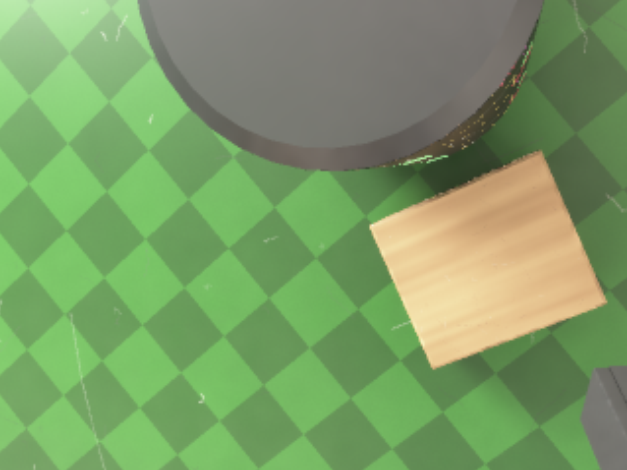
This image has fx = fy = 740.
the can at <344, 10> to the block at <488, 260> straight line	10.4 centimetres
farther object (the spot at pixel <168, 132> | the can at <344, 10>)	The spot at pixel <168, 132>
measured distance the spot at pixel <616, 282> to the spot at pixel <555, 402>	4.2 centimetres
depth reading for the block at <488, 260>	20.8 centimetres
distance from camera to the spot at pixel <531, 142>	22.5 centimetres
